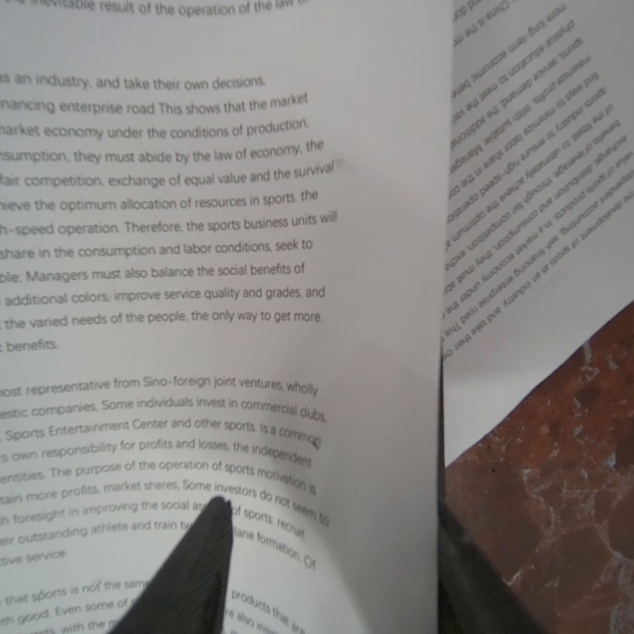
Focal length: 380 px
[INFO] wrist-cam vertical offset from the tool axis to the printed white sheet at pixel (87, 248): 0.048 m up.
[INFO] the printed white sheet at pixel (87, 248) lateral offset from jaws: 0.069 m to the left.
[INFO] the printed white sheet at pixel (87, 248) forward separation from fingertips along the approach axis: 0.047 m.
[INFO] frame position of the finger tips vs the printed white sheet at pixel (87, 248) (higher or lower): Lower.
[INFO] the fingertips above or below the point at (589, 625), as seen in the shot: Above.
